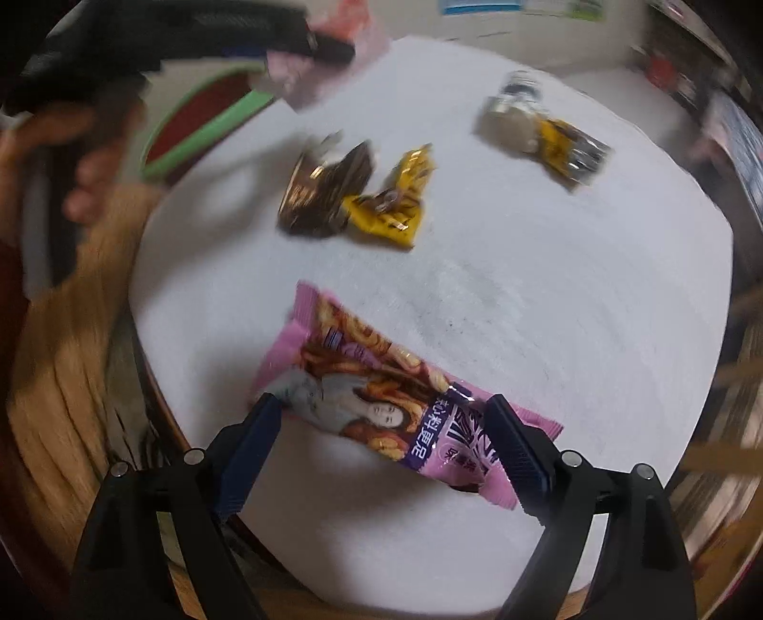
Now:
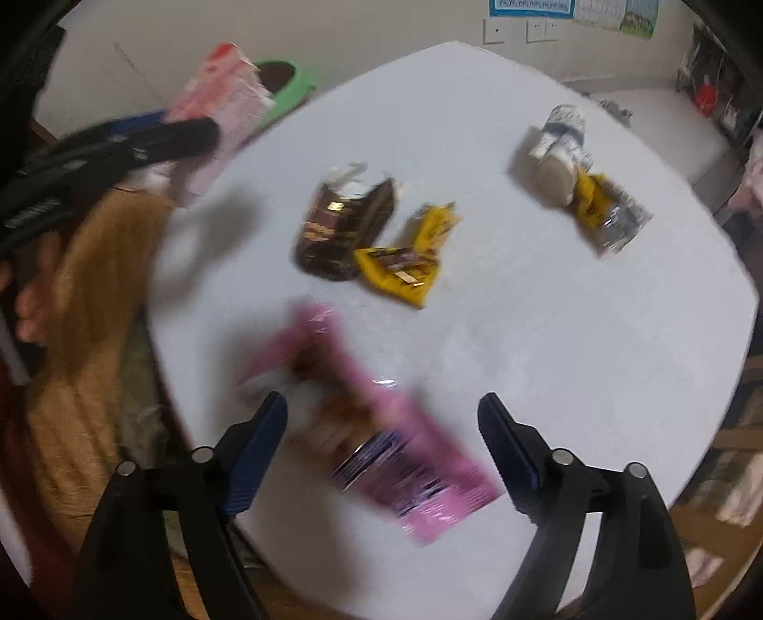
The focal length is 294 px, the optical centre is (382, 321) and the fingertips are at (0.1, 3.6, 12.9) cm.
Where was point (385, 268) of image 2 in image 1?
[372, 211]
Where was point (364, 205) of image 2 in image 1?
[343, 168]
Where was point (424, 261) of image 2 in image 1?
[408, 200]
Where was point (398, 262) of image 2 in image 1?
[384, 201]
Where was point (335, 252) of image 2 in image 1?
[320, 209]
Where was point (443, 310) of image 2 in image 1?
[431, 250]
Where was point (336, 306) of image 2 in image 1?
[327, 260]
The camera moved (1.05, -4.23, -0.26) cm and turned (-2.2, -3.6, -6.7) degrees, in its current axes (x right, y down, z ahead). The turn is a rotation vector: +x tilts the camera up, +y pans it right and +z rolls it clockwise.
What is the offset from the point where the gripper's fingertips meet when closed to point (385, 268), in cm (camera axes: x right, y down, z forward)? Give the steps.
Same point in image 1: (372, 211)
Lens distortion: small
Corrected for the turn = (372, 211) rotated by (2.2, 3.6, 6.7) degrees = (404, 198)
Parallax in y = 198 − 268 = -70 px
Pixels from centre = 198 − 321 = -123 px
Depth = (focal length × move down − pixels from centre × move ahead) ÷ parallax = (294 × (-4.23) − (-123) × (-0.26)) ÷ (-70) = (-1243.62 − 31.98) ÷ (-70) = -1275.6 ÷ (-70) = 18.2 cm
Right of the camera = (x − centre x) × depth ÷ focal length = (385 − 382) × 18.2 ÷ 294 = 0.2 cm
Down from the camera = (y − centre y) × depth ÷ focal length = (268 − 321) × 18.2 ÷ 294 = -3.3 cm
From the fingertips = (right, down, depth) − fingertips = (0.2, -3.3, 18.2) − (0.1, 3.6, 12.9) = (0.1, -6.9, 5.3) cm
Between the fingers? no
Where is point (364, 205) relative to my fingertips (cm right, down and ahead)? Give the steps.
Same point in image 1: (343, 168)
Lens distortion: too large to triangulate
Estimated depth ≈ 19.2 cm
Right of the camera ≈ -1.2 cm
Down from the camera ≈ -8.0 cm
From the fingertips = (right, down, depth) − fingertips = (-1.2, -8.0, 19.2) − (0.1, 3.6, 12.9) = (-1.3, -11.6, 6.3) cm
Between the fingers? no
